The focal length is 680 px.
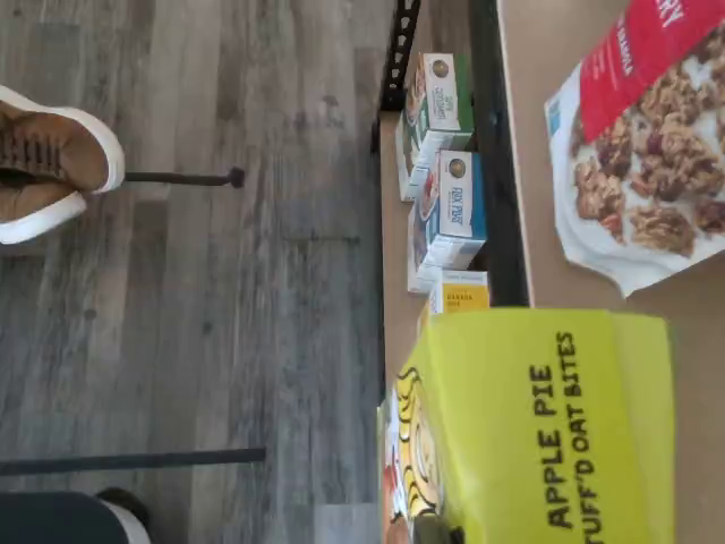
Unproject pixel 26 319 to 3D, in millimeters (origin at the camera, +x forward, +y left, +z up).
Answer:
(1051, 528, -53)

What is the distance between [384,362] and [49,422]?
496mm

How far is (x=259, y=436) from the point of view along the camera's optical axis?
101.0 cm

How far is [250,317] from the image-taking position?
108.0 centimetres

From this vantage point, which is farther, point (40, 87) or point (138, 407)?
point (40, 87)

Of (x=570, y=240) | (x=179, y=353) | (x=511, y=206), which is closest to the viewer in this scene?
(x=570, y=240)

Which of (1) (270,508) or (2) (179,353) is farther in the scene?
(2) (179,353)

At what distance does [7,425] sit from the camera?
987mm

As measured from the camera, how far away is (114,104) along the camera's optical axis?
3.994 ft

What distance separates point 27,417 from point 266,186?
20.21 inches

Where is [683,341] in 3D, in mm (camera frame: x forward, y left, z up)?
(334, -151, -28)

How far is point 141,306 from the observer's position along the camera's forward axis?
3.524ft

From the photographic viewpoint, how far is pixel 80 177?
94.3 cm

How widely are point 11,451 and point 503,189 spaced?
877mm

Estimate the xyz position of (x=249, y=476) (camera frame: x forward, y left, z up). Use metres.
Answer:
(0.987, 0.176, -0.276)

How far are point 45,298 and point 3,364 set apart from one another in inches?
4.50

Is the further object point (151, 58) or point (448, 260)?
point (151, 58)

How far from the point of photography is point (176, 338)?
1.058 metres

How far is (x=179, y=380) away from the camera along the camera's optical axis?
1033 millimetres

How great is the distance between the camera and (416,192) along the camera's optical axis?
41.49 inches

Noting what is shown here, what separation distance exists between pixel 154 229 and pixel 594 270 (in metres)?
0.917

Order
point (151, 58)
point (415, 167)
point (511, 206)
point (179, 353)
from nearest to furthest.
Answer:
point (511, 206)
point (415, 167)
point (179, 353)
point (151, 58)

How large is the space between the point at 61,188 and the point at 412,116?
0.498 metres
